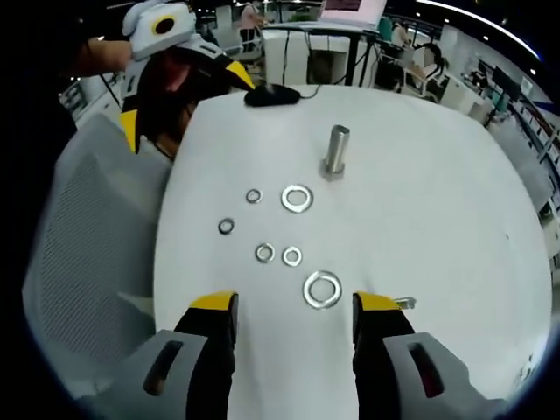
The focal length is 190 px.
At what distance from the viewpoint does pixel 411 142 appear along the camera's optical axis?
10.55 inches

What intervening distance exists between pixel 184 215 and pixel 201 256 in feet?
0.200

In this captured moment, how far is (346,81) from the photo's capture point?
2.078 ft

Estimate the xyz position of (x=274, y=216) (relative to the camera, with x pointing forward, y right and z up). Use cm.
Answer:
(19.7, -1.3, -0.3)

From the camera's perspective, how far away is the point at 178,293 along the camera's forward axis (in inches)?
6.13

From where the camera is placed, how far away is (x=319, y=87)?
371 mm

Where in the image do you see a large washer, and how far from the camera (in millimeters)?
(323, 290), 158 millimeters

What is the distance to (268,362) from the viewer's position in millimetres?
125

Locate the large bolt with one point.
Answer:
[334,150]

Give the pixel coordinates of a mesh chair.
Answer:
[96,263]

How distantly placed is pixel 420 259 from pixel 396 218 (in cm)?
5.7

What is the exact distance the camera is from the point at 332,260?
0.172 meters

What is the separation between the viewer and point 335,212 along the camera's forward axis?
0.650ft

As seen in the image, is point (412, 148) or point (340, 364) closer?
point (340, 364)

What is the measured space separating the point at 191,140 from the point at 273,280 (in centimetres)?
27.0

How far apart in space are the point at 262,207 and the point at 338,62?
2172 mm

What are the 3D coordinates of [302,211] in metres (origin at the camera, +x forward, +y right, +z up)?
(0.200, 0.017, 0.003)

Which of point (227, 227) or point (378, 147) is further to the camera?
point (378, 147)

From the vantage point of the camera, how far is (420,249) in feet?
0.561

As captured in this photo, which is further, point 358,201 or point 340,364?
point 358,201
